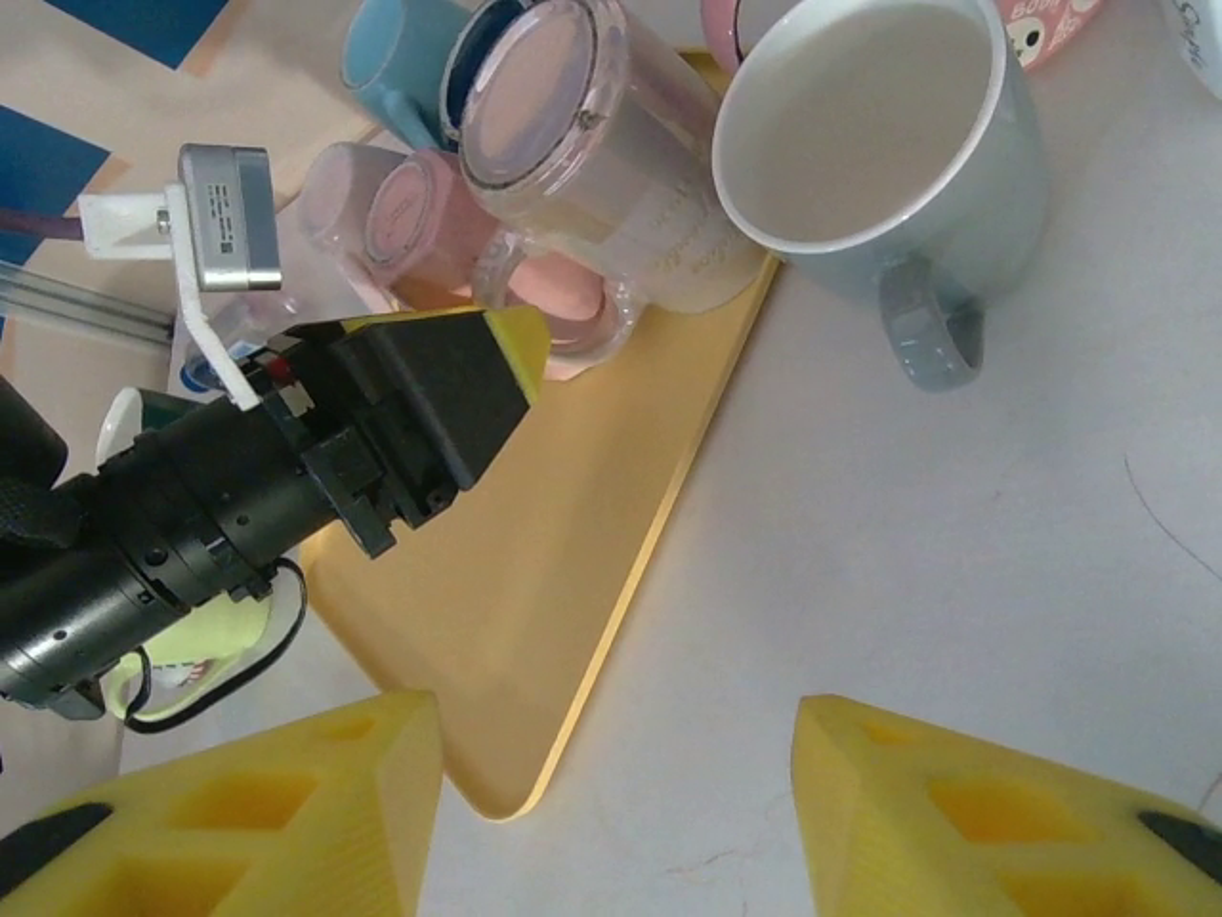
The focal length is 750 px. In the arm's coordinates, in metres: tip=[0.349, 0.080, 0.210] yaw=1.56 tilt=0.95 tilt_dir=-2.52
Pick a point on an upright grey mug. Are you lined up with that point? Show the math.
Upright grey mug: at (879, 155)
Spot straight below the gripper: (1002, 683)
Error right in the image: about 0.006 m (measured in the arm's xy plane; from this camera angle, the point appears left of the landing spot)
Error up in the image: about 0.140 m
Image right, in the arm's axes = (cos(yaw), sin(yaw)) = (cos(1.56), sin(1.56)) = (0.011, 1.000)
Image up, in the arm's axes = (-sin(yaw), cos(yaw)) = (-1.000, 0.011)
Move = error right * image right + error up * image up = 0.006 * (0.011, 1.000) + 0.140 * (-1.000, 0.011) = (-0.140, 0.008) m
New position = tip + move = (0.349, 0.080) + (-0.140, 0.008) = (0.209, 0.088) m
Length of the move = sqrt((-0.140)^2 + 0.008^2) = 0.140 m
Lined up (within 0.02 m)? 0.140 >= 0.02, so no
